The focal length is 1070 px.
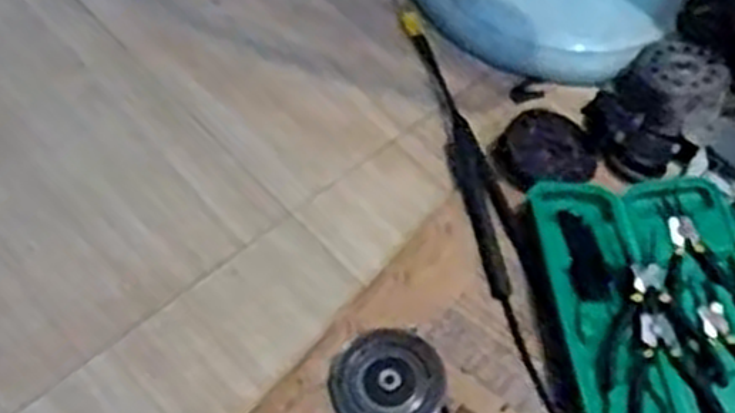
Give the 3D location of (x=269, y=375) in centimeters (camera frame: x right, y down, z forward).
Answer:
(-9.1, 15.8, 99.6)

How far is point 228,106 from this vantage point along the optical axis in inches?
46.06

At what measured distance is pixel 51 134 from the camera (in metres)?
1.14

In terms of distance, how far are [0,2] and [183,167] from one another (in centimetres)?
31.4

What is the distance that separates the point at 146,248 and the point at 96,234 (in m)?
0.06

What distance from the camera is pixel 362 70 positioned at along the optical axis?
1202 millimetres

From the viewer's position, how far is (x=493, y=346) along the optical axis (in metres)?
1.01

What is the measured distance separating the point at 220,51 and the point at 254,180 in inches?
7.57

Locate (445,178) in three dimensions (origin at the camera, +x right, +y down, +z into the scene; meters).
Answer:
(0.082, -0.029, 1.121)

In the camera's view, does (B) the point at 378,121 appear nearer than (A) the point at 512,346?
No

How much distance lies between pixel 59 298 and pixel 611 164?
1.895 feet

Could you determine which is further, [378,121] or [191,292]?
[378,121]

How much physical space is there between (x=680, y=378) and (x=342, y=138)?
0.42m

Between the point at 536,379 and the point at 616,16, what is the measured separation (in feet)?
1.51

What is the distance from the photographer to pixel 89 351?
39.77 inches

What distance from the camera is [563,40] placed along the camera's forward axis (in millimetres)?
1197

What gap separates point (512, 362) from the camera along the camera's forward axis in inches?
39.57

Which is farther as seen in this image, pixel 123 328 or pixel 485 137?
pixel 485 137

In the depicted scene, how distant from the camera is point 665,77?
1.13m

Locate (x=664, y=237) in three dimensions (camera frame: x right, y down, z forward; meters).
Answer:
(0.296, 0.031, 1.058)

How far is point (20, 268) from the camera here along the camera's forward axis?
3.457 feet
